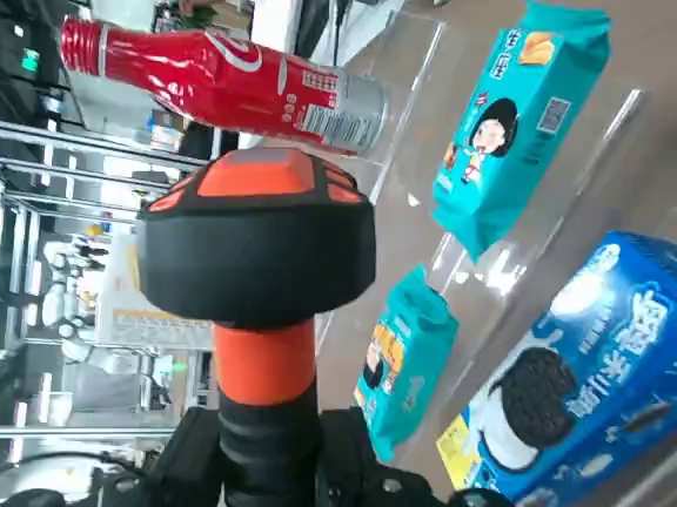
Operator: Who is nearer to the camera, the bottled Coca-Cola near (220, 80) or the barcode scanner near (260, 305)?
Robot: Going with the barcode scanner.
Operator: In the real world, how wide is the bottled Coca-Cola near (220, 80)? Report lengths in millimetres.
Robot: The bottled Coca-Cola near (220, 80): about 50 mm.
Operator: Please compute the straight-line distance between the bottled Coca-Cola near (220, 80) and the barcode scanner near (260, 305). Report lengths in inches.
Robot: Best guess: 8.1 in.
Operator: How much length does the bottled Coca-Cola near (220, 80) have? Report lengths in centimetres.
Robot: About 18.5 cm, I think.
